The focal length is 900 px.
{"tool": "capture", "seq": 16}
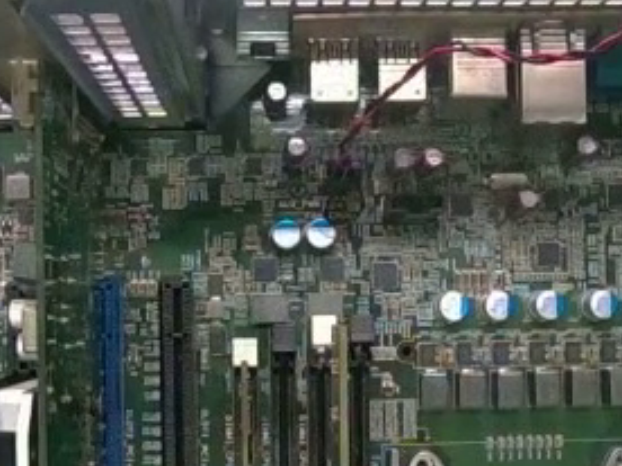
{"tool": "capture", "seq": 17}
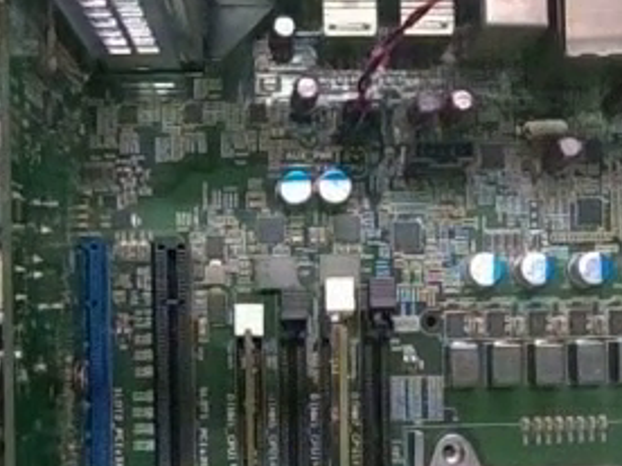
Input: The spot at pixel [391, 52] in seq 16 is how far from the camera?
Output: From where the picture was taken, the spot at pixel [391, 52] in seq 16 is about 24.1 centimeters away.
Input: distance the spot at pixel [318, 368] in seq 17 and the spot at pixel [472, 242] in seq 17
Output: Going straight from the spot at pixel [318, 368] in seq 17 to the spot at pixel [472, 242] in seq 17 covers 4.9 centimeters.
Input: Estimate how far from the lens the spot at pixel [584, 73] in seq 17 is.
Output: The camera sees the spot at pixel [584, 73] in seq 17 at a depth of 21.3 centimeters.
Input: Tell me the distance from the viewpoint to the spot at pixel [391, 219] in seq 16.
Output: The spot at pixel [391, 219] in seq 16 appears at a camera distance of 25.1 centimeters.
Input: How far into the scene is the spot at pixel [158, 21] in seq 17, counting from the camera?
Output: Looking through the camera, the spot at pixel [158, 21] in seq 17 is about 18.9 centimeters away.
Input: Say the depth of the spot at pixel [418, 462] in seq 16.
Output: Along the camera's viewing axis, the spot at pixel [418, 462] in seq 16 is 24.5 centimeters out.
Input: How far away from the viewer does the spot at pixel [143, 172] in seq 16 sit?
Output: The z-distance from the camera to the spot at pixel [143, 172] in seq 16 is 25.0 centimeters.
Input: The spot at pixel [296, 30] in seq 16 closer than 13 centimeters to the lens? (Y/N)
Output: N
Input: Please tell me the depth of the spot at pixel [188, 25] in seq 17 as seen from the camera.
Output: From where the picture was taken, the spot at pixel [188, 25] in seq 17 is about 19.4 centimeters away.
